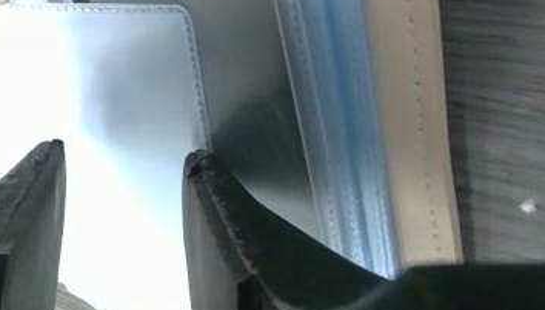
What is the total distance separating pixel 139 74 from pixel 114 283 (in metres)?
0.078

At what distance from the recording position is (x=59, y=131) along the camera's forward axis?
165mm

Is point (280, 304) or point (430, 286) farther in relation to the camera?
point (280, 304)

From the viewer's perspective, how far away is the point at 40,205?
0.110m

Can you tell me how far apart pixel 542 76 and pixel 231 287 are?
67 millimetres

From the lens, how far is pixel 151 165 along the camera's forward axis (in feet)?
0.515

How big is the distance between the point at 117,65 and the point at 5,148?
0.175 feet

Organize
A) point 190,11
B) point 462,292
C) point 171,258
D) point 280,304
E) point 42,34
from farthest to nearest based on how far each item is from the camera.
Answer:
point 171,258 → point 42,34 → point 190,11 → point 280,304 → point 462,292

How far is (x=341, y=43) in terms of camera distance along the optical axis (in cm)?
12.1

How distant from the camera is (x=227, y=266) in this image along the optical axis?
0.287ft

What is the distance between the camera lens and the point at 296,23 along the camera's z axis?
119 millimetres

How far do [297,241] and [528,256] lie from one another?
6.3 cm

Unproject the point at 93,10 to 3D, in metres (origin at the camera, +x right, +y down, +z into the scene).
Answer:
(-0.038, -0.031, 0.137)

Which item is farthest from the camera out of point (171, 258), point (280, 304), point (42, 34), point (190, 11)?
point (171, 258)

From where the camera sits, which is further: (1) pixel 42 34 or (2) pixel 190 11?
(1) pixel 42 34

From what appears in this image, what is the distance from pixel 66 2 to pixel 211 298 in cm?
7.8

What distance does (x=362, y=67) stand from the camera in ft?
0.405

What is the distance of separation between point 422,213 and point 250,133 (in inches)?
1.40

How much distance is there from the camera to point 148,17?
132mm

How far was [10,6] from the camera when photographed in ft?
0.487

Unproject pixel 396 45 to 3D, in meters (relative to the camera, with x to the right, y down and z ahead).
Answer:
(0.021, -0.019, 0.121)

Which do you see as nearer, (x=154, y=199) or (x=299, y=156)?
(x=299, y=156)

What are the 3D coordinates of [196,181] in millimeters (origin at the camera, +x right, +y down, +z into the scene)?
(-14, 5, 124)
